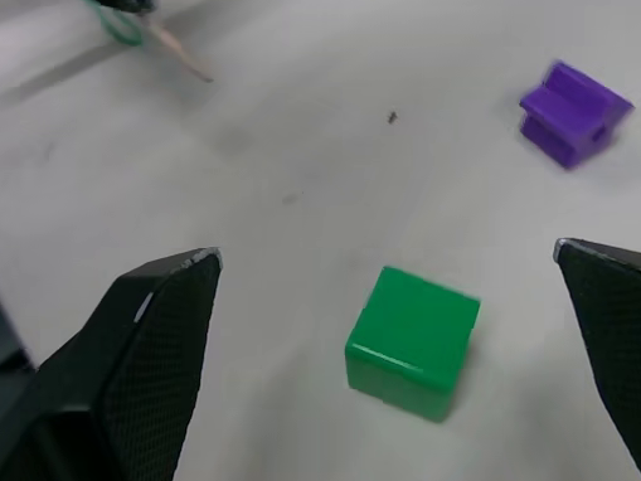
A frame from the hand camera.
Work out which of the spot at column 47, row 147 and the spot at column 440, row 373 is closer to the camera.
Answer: I'd say the spot at column 440, row 373.
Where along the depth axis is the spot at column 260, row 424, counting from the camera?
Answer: 14.2cm from the camera.
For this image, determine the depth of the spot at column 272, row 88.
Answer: It's 23.9cm away.
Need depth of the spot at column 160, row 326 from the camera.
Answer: That's 7.3cm.
